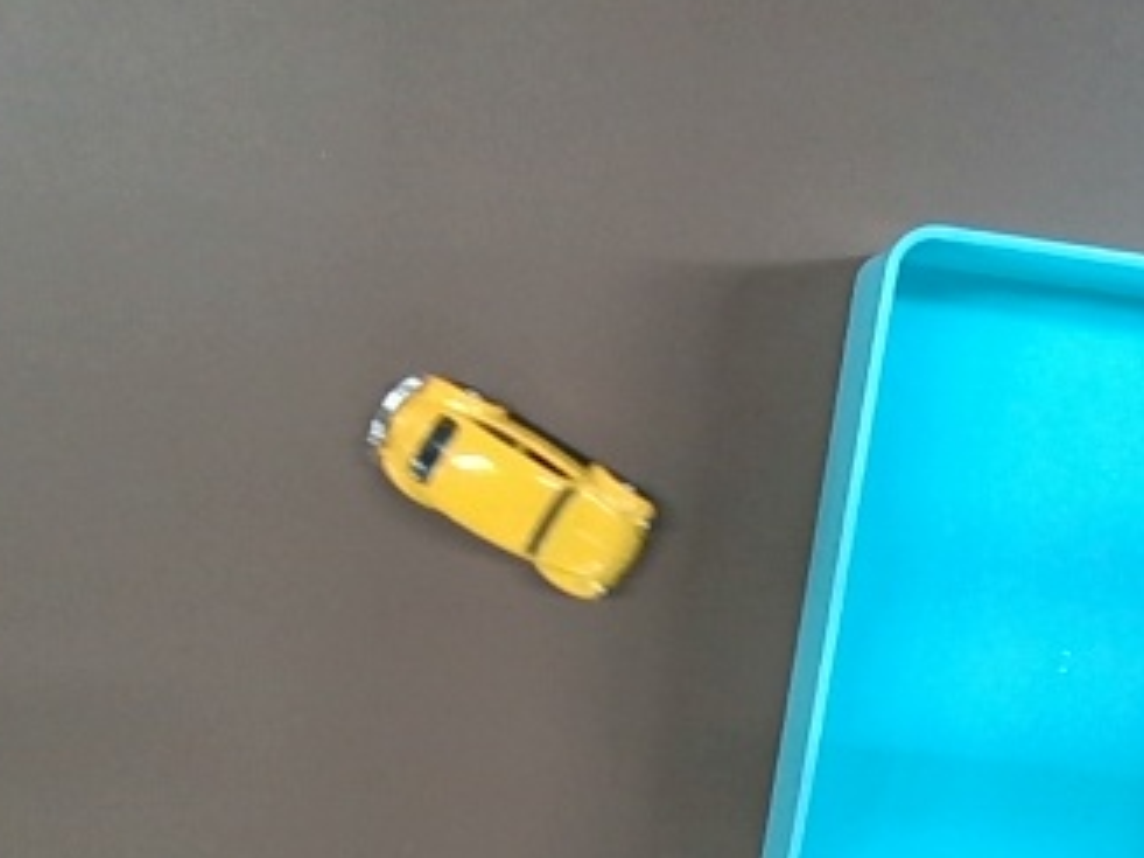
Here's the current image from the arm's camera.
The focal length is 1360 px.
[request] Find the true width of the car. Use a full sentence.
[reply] The physical width of the car comes out to 4.4 cm.
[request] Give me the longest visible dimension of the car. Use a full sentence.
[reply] Measured end to end, the car is approximately 11.4 cm.
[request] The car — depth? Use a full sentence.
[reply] In this image, the depth of the car is roughly 49.6 cm.
